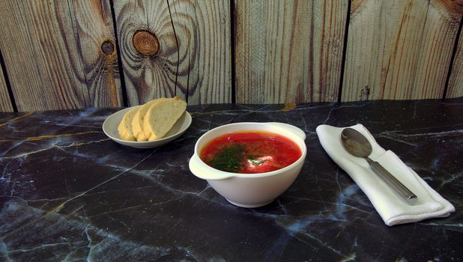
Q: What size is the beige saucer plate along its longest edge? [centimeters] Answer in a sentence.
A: It's 14 centimeters long.
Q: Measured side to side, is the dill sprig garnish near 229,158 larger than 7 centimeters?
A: No
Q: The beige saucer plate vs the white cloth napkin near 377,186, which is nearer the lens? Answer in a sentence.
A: The white cloth napkin is closer.
